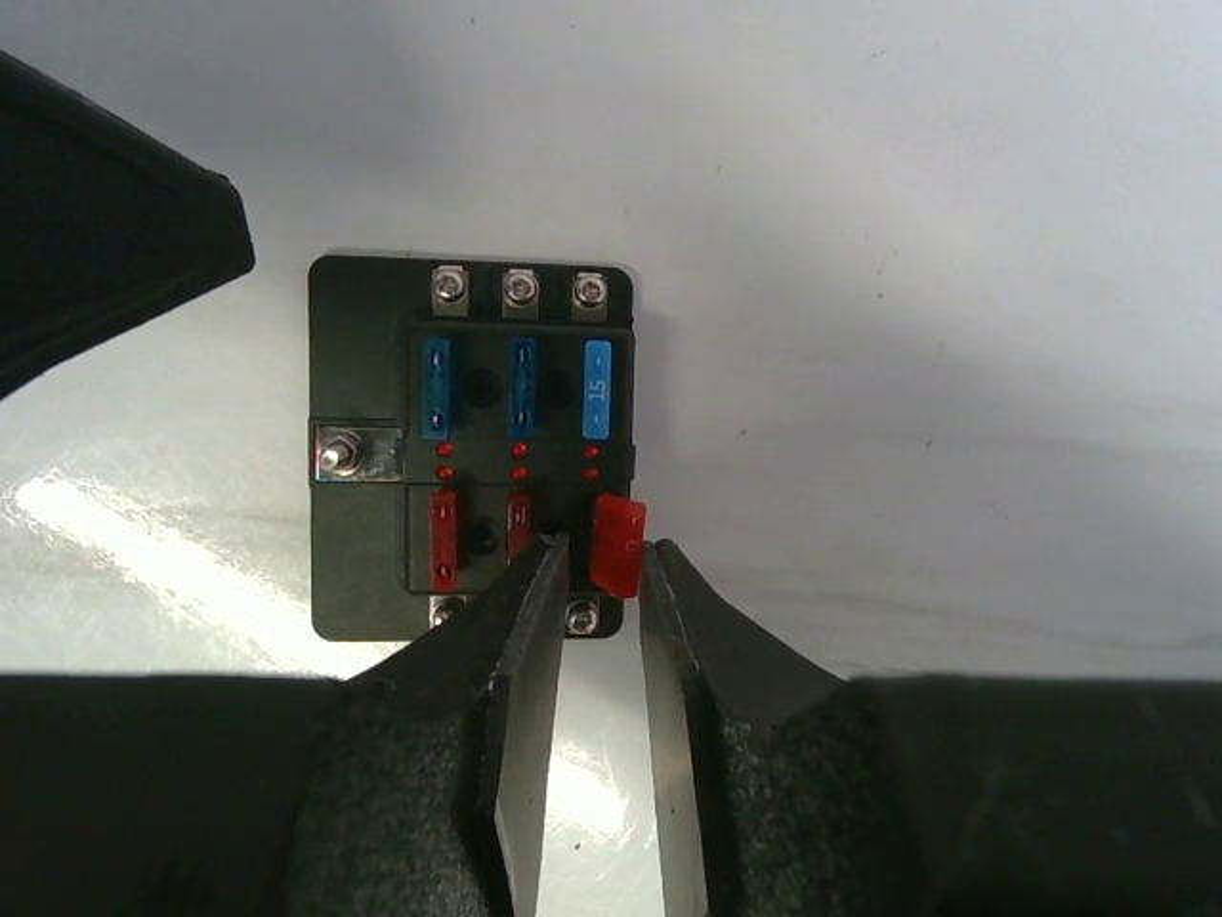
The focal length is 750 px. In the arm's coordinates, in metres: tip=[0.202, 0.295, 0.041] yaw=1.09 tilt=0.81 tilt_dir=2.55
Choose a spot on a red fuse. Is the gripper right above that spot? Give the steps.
Red fuse: at (617, 554)
Where the gripper would land: (587, 554)
Offset right in the image ~ 0.005 m
Offset up in the image ~ 0.001 m
Image right, in the arm's axes = (cos(yaw), sin(yaw)) = (cos(1.09), sin(1.09)) = (0.462, 0.887)
Image up, in the arm's axes = (-sin(yaw), cos(yaw)) = (-0.887, 0.462)
Move = offset right * image right + offset up * image up = 0.005 * (0.462, 0.887) + 0.001 * (-0.887, 0.462) = (0.001, 0.005) m
Target = tip + move = (0.202, 0.295) + (0.001, 0.005) = (0.203, 0.300) m
Distance to move = sqrt(0.001**2 + 0.005**2) = 0.005 m
Lined up (within 0.02 m)? 0.005 < 0.02, so yes
